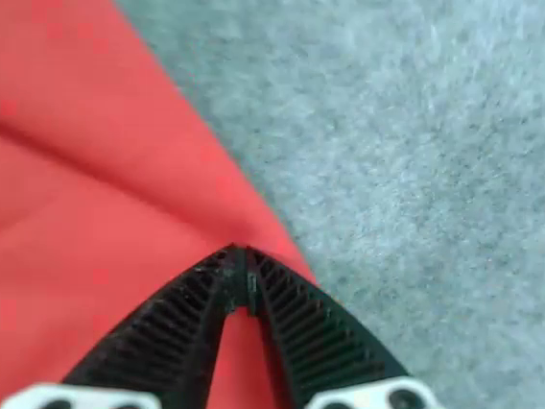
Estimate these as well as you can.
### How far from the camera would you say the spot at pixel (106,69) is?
4.2in.

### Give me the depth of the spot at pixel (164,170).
4.4in.

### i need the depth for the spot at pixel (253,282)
4.7in.

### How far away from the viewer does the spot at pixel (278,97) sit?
4.7in.

